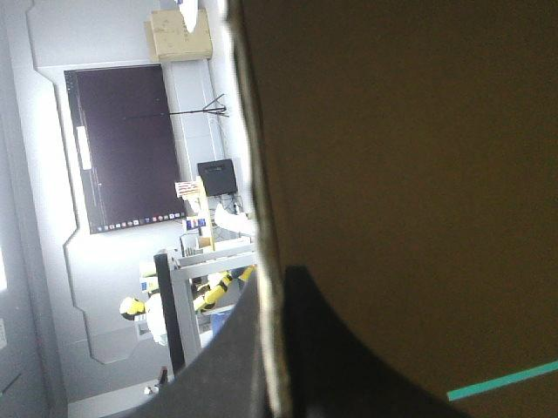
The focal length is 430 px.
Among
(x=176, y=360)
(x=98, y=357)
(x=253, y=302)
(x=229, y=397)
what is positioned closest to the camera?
(x=229, y=397)

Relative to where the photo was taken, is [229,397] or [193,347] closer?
[229,397]

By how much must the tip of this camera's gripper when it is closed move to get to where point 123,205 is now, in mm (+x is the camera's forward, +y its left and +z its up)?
(4051, 1468, -148)

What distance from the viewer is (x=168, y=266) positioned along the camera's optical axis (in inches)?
60.83

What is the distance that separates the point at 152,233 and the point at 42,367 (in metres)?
1.437

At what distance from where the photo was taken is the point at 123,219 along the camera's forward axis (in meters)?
4.146

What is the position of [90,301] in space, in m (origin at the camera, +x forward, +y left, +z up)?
(4.007, 1.707, -1.057)

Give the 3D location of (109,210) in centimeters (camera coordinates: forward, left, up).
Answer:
(413.8, 158.7, -21.9)

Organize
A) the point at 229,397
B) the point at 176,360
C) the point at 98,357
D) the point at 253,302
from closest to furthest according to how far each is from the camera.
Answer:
1. the point at 229,397
2. the point at 253,302
3. the point at 176,360
4. the point at 98,357

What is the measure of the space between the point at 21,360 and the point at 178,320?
259.0 centimetres

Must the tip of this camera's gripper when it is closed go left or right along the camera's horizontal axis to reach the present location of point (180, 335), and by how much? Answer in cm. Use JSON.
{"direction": "left", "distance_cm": 34.9}

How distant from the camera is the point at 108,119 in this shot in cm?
428.0

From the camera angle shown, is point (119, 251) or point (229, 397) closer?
point (229, 397)

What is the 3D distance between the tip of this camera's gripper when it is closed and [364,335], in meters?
0.064

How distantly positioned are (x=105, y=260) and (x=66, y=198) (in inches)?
27.66

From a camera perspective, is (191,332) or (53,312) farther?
(53,312)

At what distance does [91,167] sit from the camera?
417.3 cm

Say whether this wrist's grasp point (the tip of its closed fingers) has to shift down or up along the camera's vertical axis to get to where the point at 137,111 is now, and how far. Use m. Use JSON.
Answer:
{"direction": "up", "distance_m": 0.804}

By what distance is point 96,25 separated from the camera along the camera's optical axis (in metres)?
4.447

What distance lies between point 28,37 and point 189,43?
1553 mm

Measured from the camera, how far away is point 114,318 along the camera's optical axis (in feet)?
13.234

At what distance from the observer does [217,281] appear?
133.83 inches

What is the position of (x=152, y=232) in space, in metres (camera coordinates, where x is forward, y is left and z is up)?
(4.221, 1.206, -0.446)

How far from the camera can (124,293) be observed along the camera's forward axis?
408.1 cm

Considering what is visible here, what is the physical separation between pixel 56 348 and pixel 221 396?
14.910 ft

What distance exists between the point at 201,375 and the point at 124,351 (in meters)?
4.434

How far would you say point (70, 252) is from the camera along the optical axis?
4.036m
